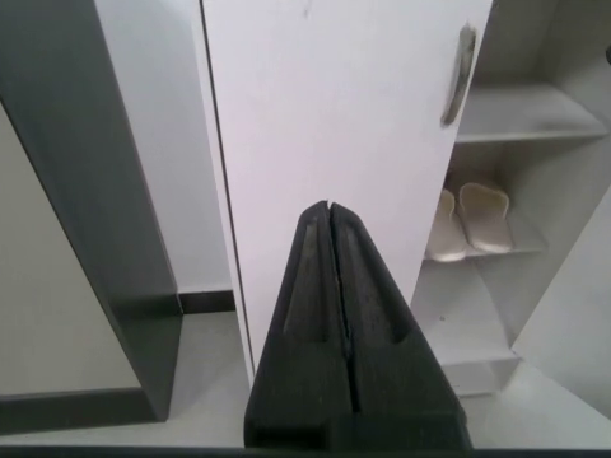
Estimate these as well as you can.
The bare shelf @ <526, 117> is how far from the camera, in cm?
54.0 centimeters.

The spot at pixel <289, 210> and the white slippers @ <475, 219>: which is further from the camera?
The white slippers @ <475, 219>.

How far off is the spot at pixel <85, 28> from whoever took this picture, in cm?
50.9 centimeters.

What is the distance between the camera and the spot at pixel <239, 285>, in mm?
536 millimeters.

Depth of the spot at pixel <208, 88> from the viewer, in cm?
36.4 centimeters.

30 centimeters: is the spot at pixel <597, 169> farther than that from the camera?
Yes.

